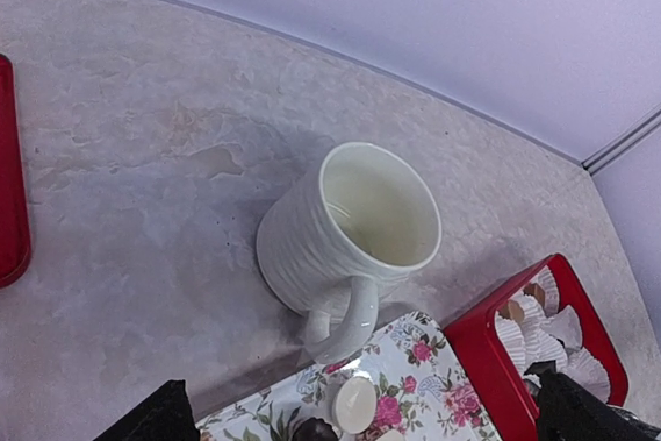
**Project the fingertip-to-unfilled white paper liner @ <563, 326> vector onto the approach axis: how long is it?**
9.1 inches.

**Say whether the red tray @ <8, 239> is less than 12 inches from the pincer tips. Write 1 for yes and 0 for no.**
1

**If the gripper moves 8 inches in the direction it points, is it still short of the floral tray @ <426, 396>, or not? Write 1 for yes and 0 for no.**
0

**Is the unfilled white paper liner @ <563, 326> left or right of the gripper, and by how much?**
8.7 inches to the right.

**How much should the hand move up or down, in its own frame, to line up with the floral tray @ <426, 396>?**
6.6 inches down.

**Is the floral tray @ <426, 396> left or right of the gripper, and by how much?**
2.0 inches to the right.

